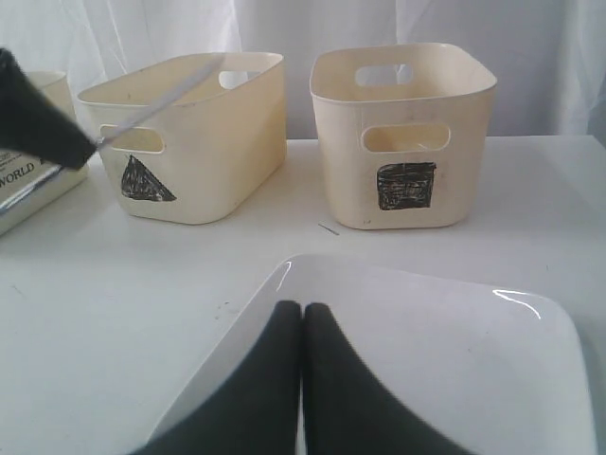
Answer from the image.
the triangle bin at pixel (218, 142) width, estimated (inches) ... 9.1
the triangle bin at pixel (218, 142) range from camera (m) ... 0.481
